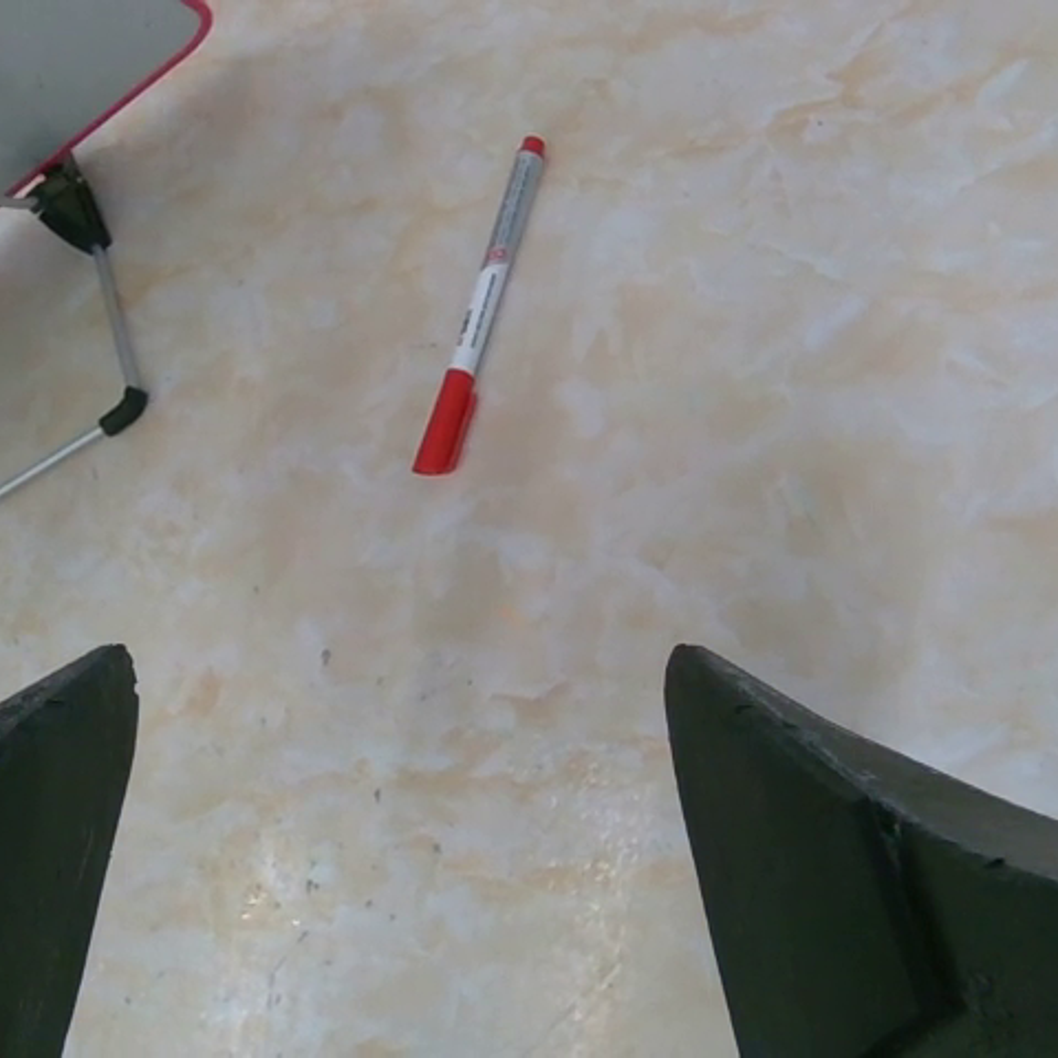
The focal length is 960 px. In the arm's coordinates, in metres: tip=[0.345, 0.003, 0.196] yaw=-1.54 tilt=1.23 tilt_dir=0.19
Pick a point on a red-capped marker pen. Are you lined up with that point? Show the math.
Red-capped marker pen: at (437, 457)
Where the gripper would land, going straight down: (645, 766)
Gap right in the image ≈ -0.066 m
Gap up in the image ≈ 0.115 m
Image right, in the arm's axes = (cos(yaw), sin(yaw)) = (cos(-1.54), sin(-1.54)) = (0.031, -1.000)
Image up, in the arm's axes = (-sin(yaw), cos(yaw)) = (1.000, 0.031)
Move = gap right × image right + gap up × image up = -0.066 × (0.031, -1.000) + 0.115 × (1.000, 0.031) = (0.113, 0.070) m
Target = tip + move = (0.345, 0.003) + (0.113, 0.070) = (0.458, 0.073) m
Distance to move = √(0.113² + 0.070²) = 0.133 m
Lined up (within 0.02 m)? 0.133 ≥ 0.02, so no
